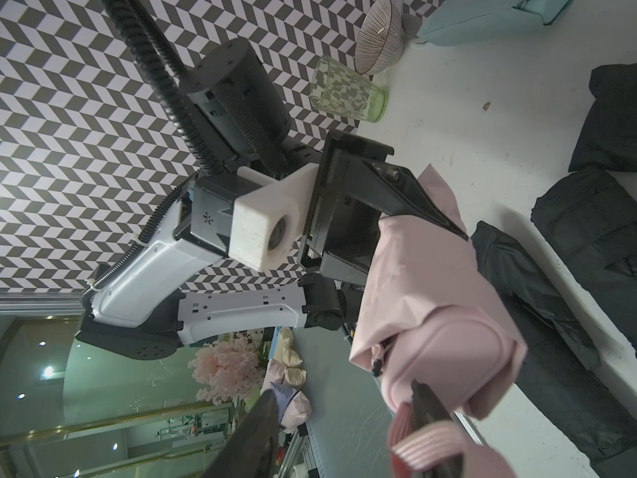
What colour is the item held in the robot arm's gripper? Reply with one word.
Pink
I want to know how far point (611, 67) is from the camera. I need it in metres.
0.224 metres.
Tell me how far into the scene the point at (451, 360) sits, measured from the camera. I need it in metres.
That's 0.086 metres.
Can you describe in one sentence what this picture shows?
A white and black robot arm grips a folded pink item above a pale table with dark folded items on it, beside a wall with a geometric pattern.
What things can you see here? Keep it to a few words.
Robot arm, pink item, dark folded items, patterned wall, pink flowers
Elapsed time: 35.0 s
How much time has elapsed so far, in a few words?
35.0 seconds
Which is at less depth: point (57, 255) or point (34, 39)?
Should be point (34, 39).
